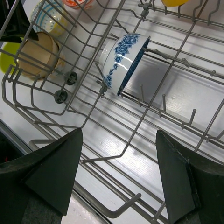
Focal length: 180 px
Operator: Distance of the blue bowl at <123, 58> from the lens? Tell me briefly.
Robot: The depth is 10.8 inches.
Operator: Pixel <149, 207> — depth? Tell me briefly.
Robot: 8.2 inches from the camera.
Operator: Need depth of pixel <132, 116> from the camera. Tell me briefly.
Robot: Around 15.1 inches.
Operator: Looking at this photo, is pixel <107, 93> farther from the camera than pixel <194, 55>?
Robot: Yep.
